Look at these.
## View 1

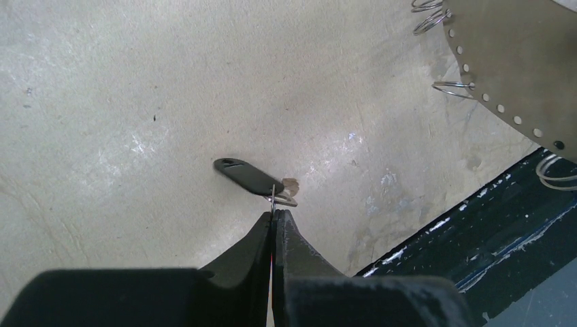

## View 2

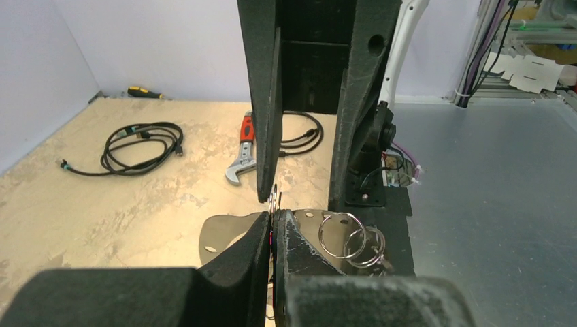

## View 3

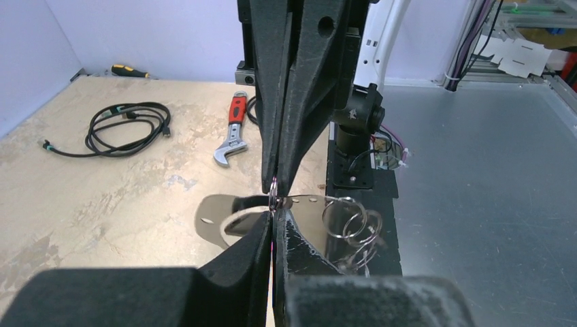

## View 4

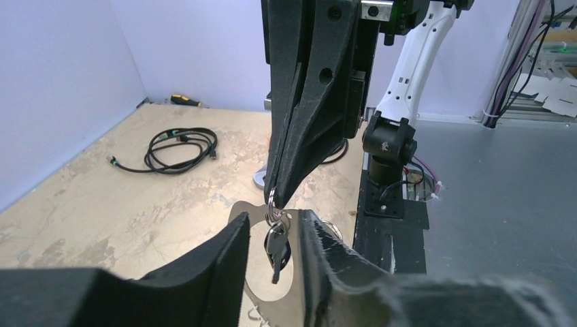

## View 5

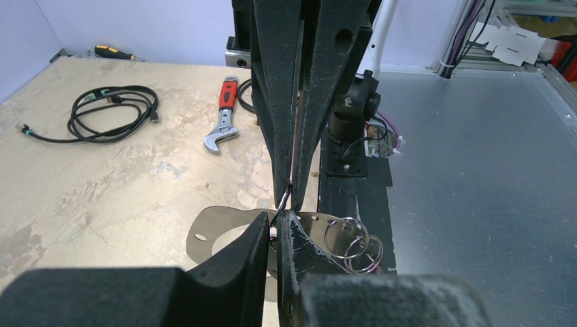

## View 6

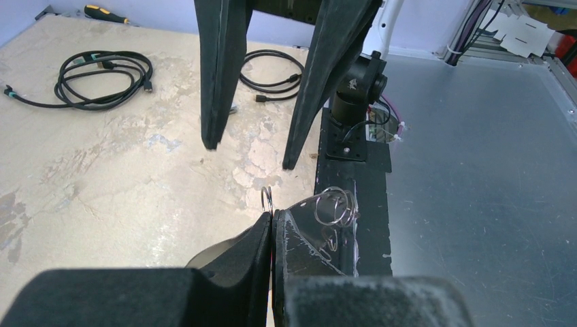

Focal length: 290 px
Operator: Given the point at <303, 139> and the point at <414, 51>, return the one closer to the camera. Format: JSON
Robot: {"answer": "point at <303, 139>"}
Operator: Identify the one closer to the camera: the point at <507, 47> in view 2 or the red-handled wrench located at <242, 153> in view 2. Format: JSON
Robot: {"answer": "red-handled wrench located at <242, 153> in view 2"}
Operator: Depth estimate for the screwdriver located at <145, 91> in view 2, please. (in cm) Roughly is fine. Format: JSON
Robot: {"answer_cm": 86}
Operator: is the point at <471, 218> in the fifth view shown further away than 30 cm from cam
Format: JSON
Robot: {"answer": true}
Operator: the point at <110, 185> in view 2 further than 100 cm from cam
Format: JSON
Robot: {"answer": false}
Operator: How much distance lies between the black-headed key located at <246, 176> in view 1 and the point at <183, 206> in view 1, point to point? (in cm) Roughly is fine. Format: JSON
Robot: {"answer_cm": 5}
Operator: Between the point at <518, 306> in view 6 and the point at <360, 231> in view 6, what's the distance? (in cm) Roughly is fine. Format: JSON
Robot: {"answer_cm": 22}
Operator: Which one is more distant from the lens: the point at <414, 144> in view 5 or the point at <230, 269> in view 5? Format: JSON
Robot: {"answer": "point at <414, 144> in view 5"}
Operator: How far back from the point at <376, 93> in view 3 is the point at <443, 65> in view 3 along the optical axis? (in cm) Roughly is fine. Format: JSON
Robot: {"answer_cm": 27}
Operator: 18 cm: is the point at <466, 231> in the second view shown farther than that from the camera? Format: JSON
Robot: {"answer": true}
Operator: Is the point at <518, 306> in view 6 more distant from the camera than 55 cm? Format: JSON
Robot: {"answer": false}
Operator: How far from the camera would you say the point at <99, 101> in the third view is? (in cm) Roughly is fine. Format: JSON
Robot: {"answer_cm": 73}
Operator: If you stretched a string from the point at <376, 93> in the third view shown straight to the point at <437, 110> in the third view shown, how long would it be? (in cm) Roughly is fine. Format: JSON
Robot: {"answer_cm": 29}
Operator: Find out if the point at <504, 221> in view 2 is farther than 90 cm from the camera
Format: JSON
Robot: {"answer": false}
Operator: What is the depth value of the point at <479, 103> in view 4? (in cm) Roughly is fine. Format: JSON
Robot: {"answer_cm": 73}
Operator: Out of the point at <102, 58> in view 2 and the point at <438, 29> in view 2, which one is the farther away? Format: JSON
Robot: {"answer": "point at <102, 58> in view 2"}
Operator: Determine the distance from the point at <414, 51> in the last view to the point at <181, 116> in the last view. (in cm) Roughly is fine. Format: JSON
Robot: {"answer_cm": 57}
